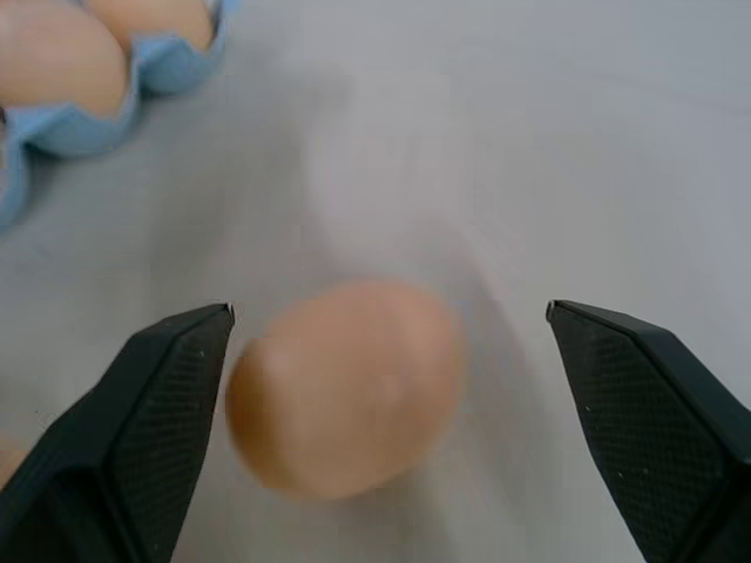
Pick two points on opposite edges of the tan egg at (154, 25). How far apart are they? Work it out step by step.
Actual size ≈ 3.7 cm
Opposite edges: (106, 25), (212, 25)
Size in pixels = 212 - 106 = 106 px
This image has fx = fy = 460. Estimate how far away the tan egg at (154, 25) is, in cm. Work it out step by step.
Depth = focal length * actual size / size in pixels = 460 * 3.7 / 106 = 16.1 cm
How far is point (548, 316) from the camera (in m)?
0.097
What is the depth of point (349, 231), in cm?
15.3
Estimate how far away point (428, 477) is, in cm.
9.8
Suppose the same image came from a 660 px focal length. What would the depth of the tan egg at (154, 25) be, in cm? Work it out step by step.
Depth = focal length * actual size / size in pixels = 660 * 3.7 / 106 = 23.0 cm
